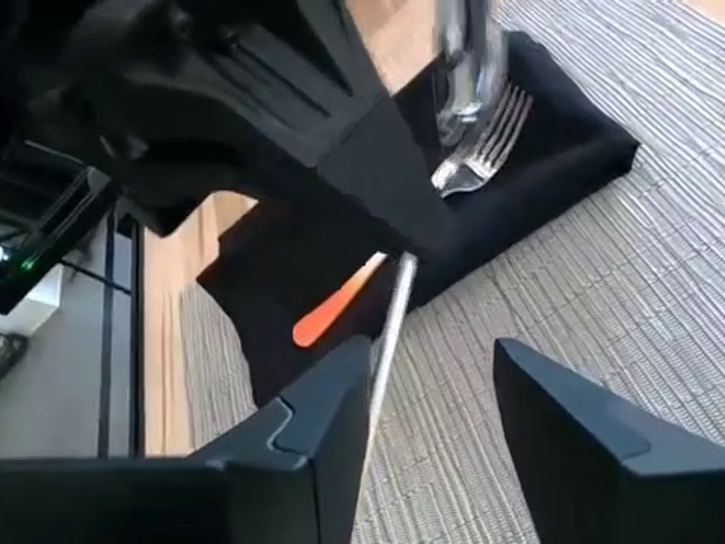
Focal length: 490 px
Query: Please report the distance between the lens and point x=67, y=274.
Result: 250.2 cm.
Query: Please report the distance between the lens and point x=65, y=70.
Result: 10.2 cm.
Query: Please report the distance between the lens and point x=159, y=269.
Result: 43.3 cm.
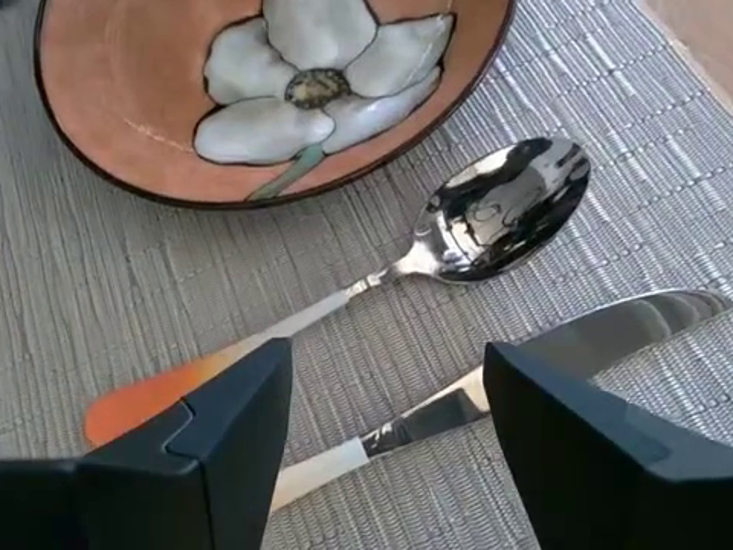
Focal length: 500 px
Query: Please report the distance between the lens and point x=605, y=454.
Result: 6.6 cm.
Query: Please report the distance between the lens and point x=168, y=439.
Result: 6.1 cm.
Query: Please report the distance between the lens and point x=46, y=350.
Result: 20.2 cm.
